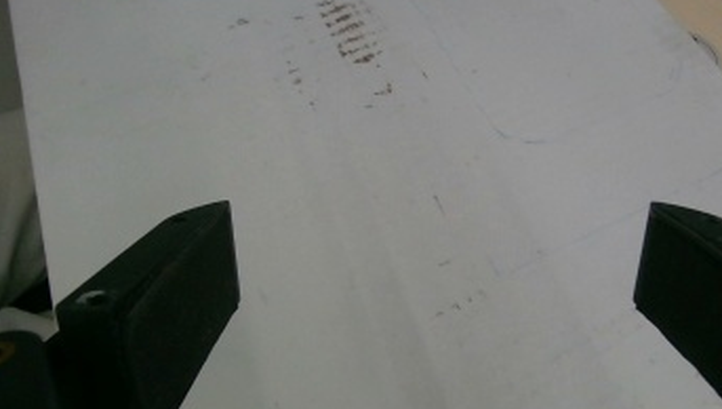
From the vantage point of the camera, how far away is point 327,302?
27.7cm

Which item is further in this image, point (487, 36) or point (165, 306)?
point (487, 36)

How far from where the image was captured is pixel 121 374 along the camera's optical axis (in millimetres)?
65

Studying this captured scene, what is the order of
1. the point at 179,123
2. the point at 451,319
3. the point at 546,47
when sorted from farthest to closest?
the point at 546,47
the point at 179,123
the point at 451,319

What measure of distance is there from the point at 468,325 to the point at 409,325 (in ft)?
0.115

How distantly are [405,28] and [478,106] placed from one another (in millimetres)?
91

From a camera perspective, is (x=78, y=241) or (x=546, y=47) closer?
(x=78, y=241)

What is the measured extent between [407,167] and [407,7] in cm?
14.9

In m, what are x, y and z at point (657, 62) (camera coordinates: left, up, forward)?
(-0.239, 0.114, 0.348)

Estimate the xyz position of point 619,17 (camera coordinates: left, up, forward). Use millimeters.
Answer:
(-219, 158, 367)

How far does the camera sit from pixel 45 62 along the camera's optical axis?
0.350 m

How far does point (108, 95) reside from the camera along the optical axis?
0.338 m

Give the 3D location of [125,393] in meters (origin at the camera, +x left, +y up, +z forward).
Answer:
(0.032, -0.026, 0.065)

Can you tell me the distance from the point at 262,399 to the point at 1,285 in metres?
0.363

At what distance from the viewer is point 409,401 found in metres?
0.254

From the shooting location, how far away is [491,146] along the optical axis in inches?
12.53

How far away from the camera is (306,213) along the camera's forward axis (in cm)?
29.9

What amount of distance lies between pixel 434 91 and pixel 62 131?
0.861 feet

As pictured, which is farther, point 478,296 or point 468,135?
point 468,135

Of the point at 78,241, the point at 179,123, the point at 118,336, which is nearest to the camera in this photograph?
the point at 118,336

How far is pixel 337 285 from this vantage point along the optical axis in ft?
0.919

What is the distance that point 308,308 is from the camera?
275 millimetres

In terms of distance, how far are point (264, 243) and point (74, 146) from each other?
0.150m
